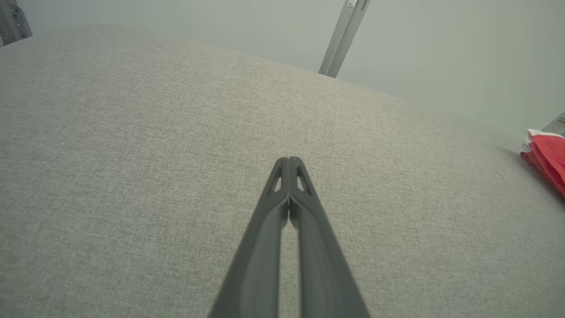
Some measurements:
Is point (482, 109) farther from the camera than point (300, 147), or is it the other way around? Answer: point (482, 109)
In this image, is point (407, 92) over 100 cm away from the camera? Return a boolean. Answer: False
Camera-to-point (228, 136) range in cm? Answer: 20.9
From the camera, how far is point (440, 232) in cm? Answer: 19.7
please estimate depth for point (185, 181)
Measure in cm. Answer: 16.5
Looking at this photo, what's the depth of point (400, 236) in cm? Answer: 18.3
